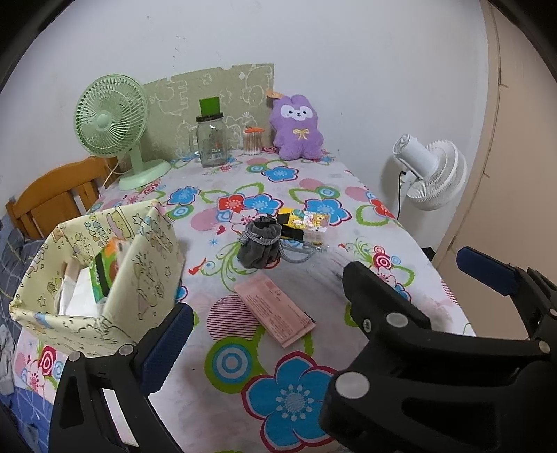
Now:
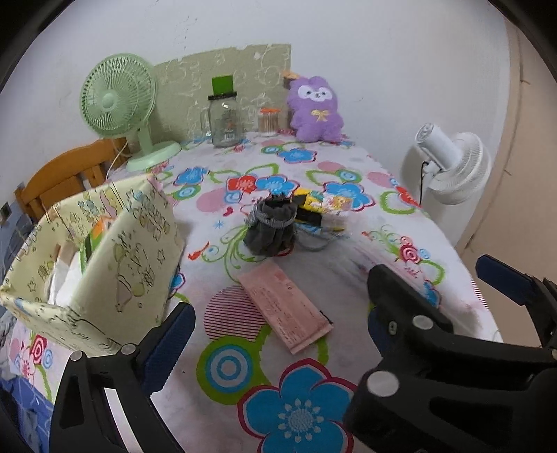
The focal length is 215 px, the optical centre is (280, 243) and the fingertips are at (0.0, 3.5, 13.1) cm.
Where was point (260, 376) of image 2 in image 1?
[258, 368]
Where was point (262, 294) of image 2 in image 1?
[255, 301]
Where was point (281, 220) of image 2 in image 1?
[269, 238]
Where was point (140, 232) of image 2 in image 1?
[152, 252]
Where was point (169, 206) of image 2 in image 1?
[171, 228]
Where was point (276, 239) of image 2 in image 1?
[265, 254]
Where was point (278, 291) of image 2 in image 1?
[269, 298]
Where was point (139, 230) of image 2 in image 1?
[151, 250]
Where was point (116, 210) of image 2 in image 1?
[122, 231]
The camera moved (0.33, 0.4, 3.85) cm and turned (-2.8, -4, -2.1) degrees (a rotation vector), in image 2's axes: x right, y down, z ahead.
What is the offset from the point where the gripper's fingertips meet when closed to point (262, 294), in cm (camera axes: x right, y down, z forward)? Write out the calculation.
Same point in image 1: (255, 301)
Lens distortion: small
Without the rotation = (255, 301) rotated by (2.8, 4, 2.1) degrees = (268, 289)
Shift in x = 268 - 262 = 6 px, too small to triangulate
Depth by eye: about 18.1 cm
Right of the camera = (x - centre x) * depth / focal length = (262 - 280) * 18.1 / 215 = -1.5 cm
Down from the camera = (y - centre y) * depth / focal length = (294 - 243) * 18.1 / 215 = 4.3 cm
Offset = (right, down, depth) - fingertips = (-1.5, 4.3, 18.1) - (0.0, 3.5, 13.1) = (-1.5, 0.8, 5.0) cm
Is that point where the fingertips would close? no
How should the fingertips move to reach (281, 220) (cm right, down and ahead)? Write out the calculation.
Same point in image 1: (269, 238)
Lens distortion: small
Without the rotation = (269, 238) rotated by (2.8, 4, 2.1) degrees = (284, 227)
Shift in y = 227 - 220 = 7 px, too small to triangulate
Depth by eye: about 19.6 cm
Right of the camera = (x - centre x) * depth / focal length = (281 - 280) * 19.6 / 215 = 0.1 cm
Down from the camera = (y - centre y) * depth / focal length = (220 - 243) * 19.6 / 215 = -2.1 cm
Offset = (right, down, depth) - fingertips = (0.1, -2.1, 19.6) - (0.0, 3.5, 13.1) = (0.1, -5.6, 6.5) cm
Is that point where the fingertips would close? no
